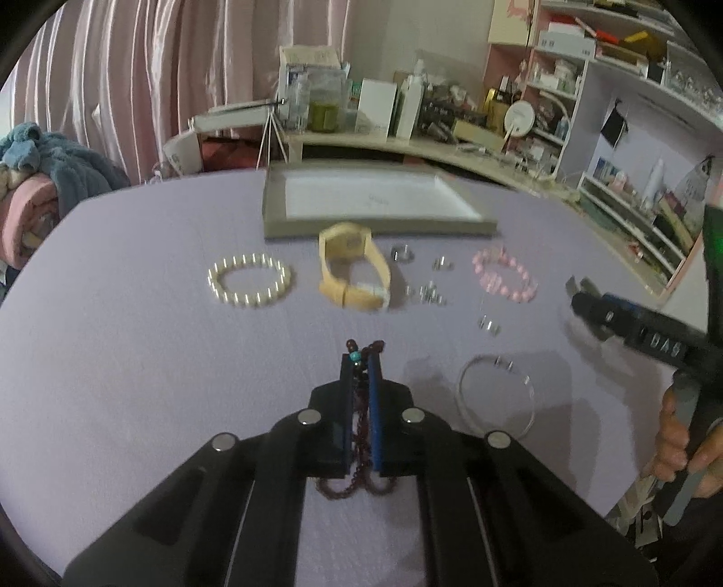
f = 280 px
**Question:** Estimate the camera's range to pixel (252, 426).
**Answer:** approx. 0.144 m

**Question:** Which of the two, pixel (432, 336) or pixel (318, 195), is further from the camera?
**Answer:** pixel (318, 195)

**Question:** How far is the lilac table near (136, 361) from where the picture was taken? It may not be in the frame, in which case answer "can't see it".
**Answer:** approx. 0.154 m

